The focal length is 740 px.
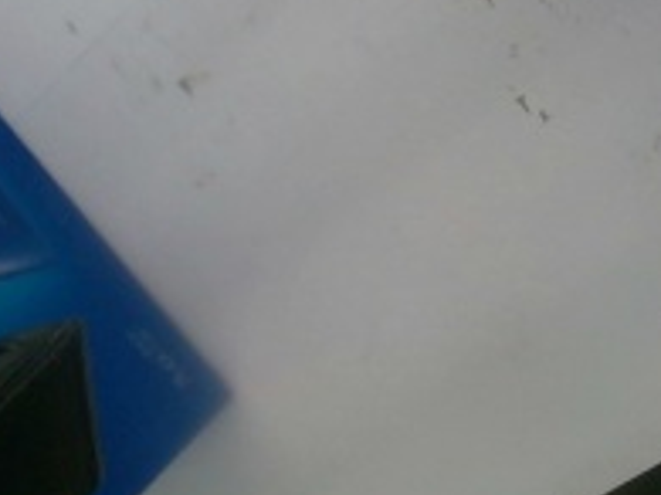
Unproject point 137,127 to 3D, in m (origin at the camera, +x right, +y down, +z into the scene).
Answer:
(-0.087, -0.054, 0.337)

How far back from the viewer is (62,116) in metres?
0.343

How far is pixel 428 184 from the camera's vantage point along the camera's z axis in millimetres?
314

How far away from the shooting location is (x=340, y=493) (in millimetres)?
345

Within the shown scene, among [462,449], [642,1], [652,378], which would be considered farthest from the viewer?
[462,449]

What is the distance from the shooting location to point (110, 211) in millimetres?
346

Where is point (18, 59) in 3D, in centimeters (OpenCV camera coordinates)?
(-14.2, -8.5, 34.3)

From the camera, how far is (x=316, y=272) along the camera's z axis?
1.085ft

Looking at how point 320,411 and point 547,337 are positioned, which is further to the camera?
point 320,411

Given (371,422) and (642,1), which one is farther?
(371,422)

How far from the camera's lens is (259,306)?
1.112 ft

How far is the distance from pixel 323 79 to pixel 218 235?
0.084m

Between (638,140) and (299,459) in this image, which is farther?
(299,459)

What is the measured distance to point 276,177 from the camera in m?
0.327

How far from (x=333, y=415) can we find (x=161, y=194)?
0.129m

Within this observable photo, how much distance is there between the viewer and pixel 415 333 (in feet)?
1.070

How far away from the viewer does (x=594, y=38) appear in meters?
0.292

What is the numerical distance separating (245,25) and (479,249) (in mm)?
137

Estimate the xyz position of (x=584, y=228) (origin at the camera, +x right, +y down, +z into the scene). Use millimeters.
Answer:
(106, -7, 304)

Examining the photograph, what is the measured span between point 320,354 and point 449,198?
0.302 feet

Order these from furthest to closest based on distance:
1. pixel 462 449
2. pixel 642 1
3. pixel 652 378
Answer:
pixel 462 449, pixel 652 378, pixel 642 1

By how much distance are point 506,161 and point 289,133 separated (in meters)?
0.093
